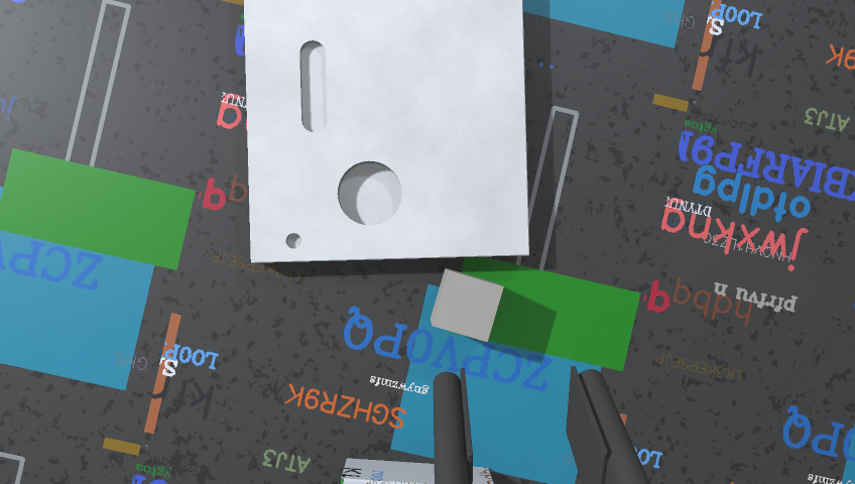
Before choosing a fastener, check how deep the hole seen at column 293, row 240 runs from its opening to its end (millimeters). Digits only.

4

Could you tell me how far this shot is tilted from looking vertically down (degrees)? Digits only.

2

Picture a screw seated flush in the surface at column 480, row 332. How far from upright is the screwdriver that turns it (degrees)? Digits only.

0

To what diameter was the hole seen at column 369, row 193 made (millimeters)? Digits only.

34

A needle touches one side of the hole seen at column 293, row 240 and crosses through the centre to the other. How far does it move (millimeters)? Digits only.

8

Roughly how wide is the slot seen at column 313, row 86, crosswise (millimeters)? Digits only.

13

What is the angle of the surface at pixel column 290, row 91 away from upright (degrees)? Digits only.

90

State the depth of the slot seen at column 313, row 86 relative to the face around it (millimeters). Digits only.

4

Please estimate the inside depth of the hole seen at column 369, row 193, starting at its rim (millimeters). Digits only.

9

